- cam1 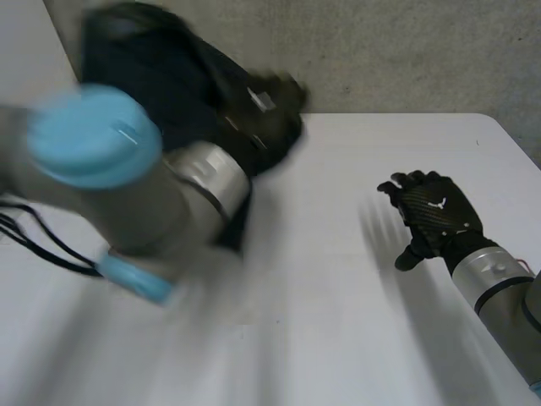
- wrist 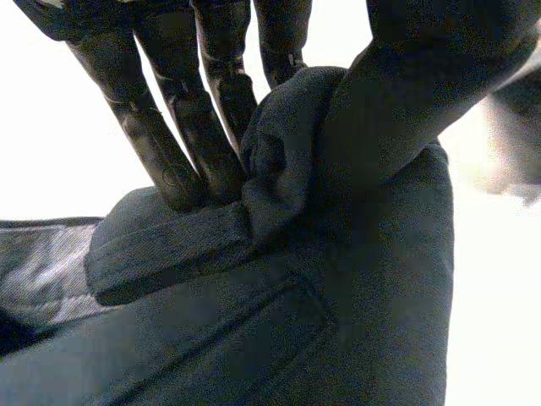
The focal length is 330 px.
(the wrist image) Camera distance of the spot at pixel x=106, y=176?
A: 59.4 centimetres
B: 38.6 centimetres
A

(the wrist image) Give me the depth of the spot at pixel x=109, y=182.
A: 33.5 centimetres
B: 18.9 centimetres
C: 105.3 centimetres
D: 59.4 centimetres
D

